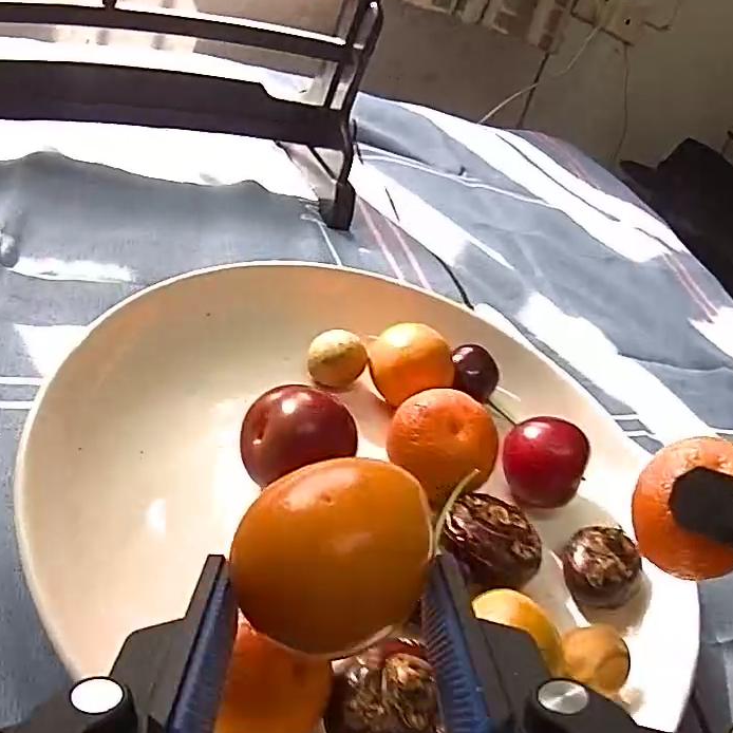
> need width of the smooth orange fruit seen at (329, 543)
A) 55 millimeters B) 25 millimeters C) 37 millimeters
C
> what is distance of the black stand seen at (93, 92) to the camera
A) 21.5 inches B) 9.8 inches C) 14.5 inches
C
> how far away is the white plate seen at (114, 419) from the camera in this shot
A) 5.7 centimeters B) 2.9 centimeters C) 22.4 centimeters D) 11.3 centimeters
C
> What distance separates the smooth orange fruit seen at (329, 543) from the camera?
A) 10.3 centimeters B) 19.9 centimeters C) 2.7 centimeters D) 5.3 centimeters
A
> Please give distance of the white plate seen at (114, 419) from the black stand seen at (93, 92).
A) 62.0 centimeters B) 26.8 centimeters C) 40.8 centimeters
B
